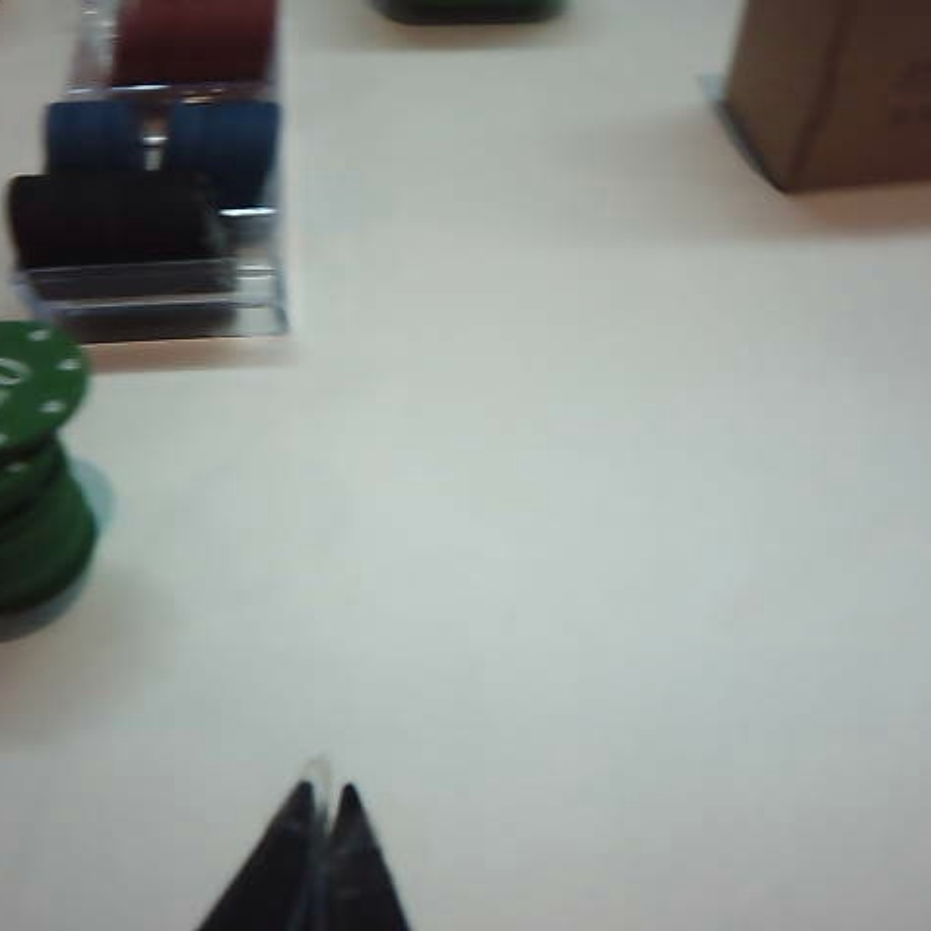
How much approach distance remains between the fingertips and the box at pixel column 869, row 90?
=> 0.242 m
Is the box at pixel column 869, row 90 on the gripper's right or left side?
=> right
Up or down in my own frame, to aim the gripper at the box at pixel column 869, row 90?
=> up
